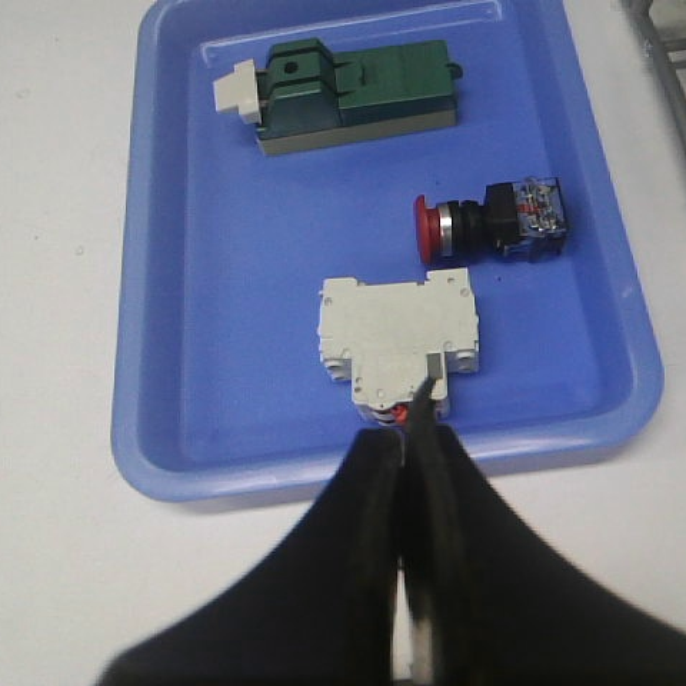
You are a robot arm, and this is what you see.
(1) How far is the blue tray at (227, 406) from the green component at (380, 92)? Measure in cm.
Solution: 19.6 cm
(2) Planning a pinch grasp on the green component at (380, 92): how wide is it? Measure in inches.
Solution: 2.0 in
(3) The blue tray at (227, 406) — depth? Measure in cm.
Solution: 36.7 cm
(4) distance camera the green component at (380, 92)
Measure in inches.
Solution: 15.9 in
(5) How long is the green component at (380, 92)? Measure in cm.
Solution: 11.7 cm
